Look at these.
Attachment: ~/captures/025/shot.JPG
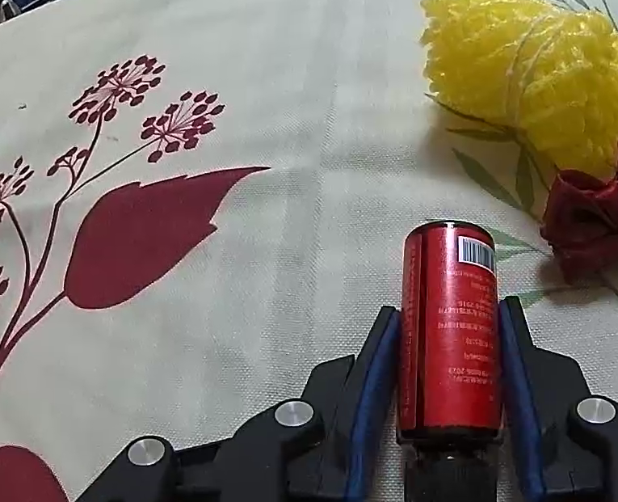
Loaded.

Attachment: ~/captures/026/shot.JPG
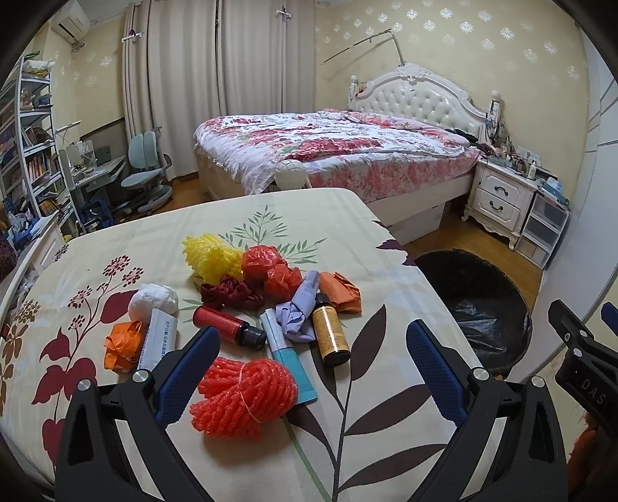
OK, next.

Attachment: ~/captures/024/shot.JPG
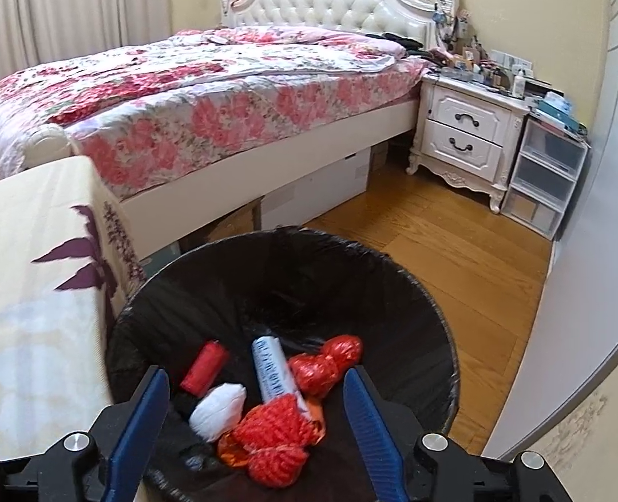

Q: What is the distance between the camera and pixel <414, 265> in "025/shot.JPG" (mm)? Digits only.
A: 114
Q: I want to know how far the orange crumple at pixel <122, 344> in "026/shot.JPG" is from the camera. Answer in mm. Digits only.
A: 150
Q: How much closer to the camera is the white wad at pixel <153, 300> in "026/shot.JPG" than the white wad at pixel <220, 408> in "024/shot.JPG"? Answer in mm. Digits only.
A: 78
